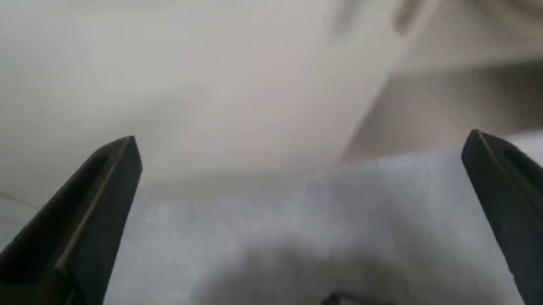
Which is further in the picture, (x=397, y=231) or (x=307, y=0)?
(x=397, y=231)

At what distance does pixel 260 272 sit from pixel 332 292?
0.127 meters

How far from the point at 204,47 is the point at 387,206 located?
1.900 ft

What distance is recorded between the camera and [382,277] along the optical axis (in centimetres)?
74.2

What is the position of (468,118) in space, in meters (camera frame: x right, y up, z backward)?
(0.312, 0.053, -0.693)

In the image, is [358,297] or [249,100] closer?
[249,100]

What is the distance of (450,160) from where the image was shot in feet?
2.656

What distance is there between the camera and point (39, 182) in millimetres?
471

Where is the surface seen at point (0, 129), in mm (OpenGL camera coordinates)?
(-211, 18, -341)

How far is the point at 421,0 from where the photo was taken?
0.228 metres

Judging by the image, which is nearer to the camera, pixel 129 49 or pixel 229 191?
pixel 129 49

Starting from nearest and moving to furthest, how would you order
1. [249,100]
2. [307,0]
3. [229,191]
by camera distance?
[307,0], [249,100], [229,191]

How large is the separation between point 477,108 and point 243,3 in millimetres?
564

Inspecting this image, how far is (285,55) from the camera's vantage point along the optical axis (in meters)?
0.313

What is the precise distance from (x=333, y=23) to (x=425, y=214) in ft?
1.901

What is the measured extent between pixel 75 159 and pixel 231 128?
15.6 cm

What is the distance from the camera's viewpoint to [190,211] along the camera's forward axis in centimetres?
75.0

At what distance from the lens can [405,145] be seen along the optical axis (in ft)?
2.218

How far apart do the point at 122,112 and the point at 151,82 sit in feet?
0.166

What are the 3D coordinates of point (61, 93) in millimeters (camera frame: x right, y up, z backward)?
(-146, 41, -305)

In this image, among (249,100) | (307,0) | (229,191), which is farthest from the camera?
(229,191)

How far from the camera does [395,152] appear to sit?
2.205 ft

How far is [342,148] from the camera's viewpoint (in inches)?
21.80
